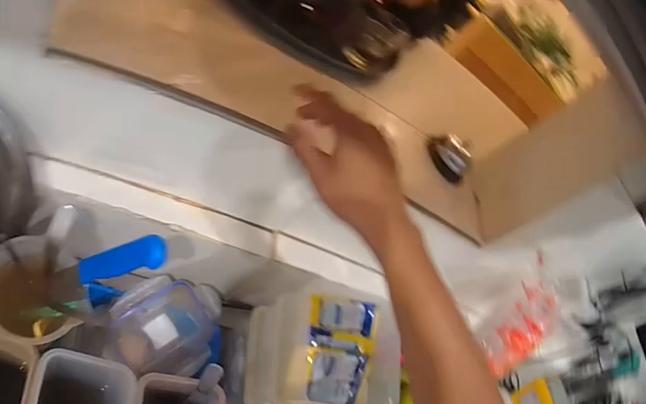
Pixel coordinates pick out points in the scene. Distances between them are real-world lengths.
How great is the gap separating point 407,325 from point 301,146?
18.0 centimetres

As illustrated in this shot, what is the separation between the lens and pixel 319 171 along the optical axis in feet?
1.190

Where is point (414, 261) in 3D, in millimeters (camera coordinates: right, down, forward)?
(77, 46, 349)

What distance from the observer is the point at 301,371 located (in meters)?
0.428

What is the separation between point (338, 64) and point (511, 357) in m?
0.517

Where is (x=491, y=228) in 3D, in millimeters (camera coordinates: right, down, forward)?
(252, 29, 602)

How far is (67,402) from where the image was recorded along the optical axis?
1.364ft

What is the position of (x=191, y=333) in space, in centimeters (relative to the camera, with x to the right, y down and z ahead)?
(-18.4, 18.4, 56.3)

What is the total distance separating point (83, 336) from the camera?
480mm

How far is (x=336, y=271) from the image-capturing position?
24.80 inches

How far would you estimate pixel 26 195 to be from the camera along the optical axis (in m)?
0.412

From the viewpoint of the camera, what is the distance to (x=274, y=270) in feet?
1.874

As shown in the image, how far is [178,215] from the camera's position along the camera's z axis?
0.498 metres

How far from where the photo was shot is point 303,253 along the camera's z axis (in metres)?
0.599
